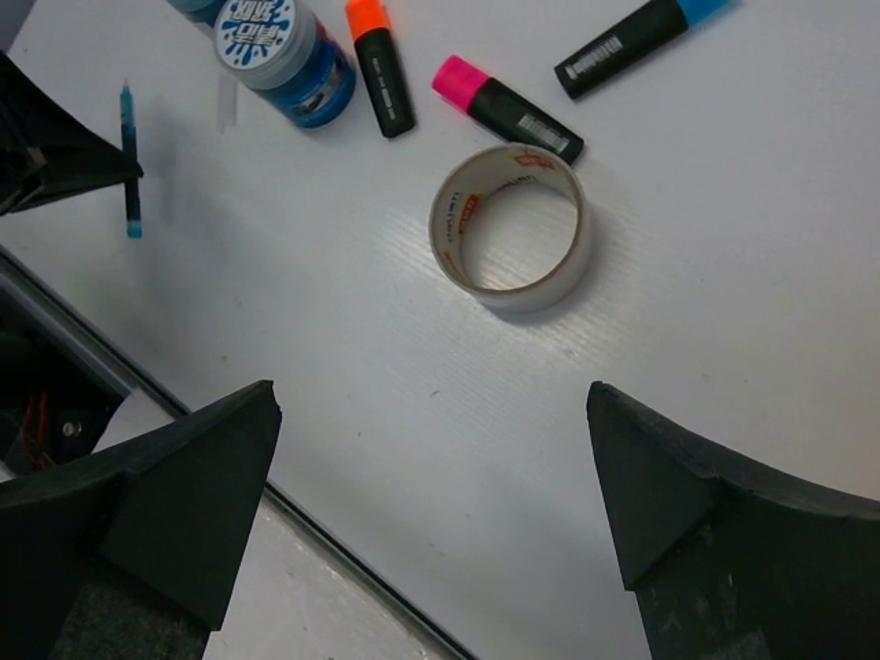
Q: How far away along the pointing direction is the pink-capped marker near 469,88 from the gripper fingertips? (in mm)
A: 244 millimetres along the approach axis.
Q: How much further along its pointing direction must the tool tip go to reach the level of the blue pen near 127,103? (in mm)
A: Approx. 323 millimetres.
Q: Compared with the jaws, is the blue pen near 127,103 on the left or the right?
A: Left for the blue pen near 127,103.
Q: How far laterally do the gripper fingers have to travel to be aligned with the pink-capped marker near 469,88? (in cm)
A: Roughly 1.5 centimetres to the right.
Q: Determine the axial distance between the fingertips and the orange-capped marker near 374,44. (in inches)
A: Looks like 11.6 inches.
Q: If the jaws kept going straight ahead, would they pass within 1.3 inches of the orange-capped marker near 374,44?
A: No.
